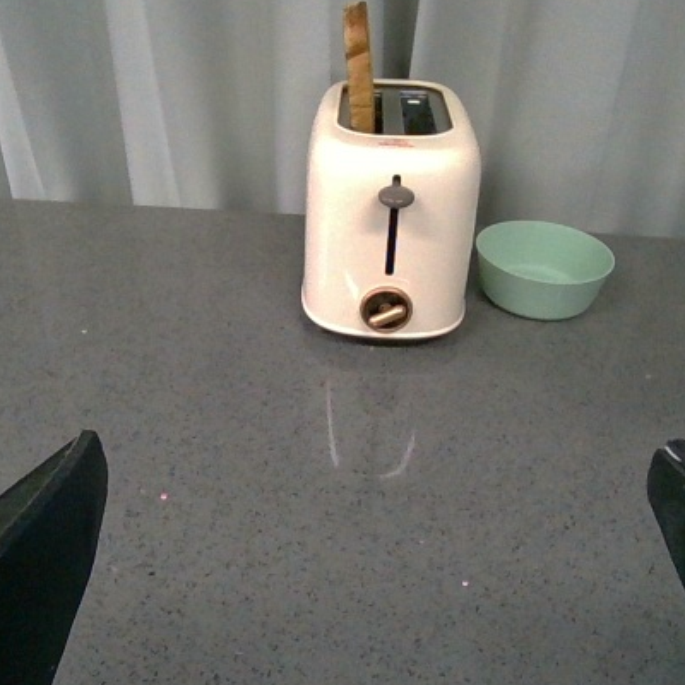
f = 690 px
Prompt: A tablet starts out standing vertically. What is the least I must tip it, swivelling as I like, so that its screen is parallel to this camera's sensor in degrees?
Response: 34

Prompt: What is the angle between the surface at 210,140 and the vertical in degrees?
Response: 2

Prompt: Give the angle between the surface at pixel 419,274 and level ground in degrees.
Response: 89

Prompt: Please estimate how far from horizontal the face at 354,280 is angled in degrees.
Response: 89

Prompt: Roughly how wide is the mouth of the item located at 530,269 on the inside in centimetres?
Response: 12.4

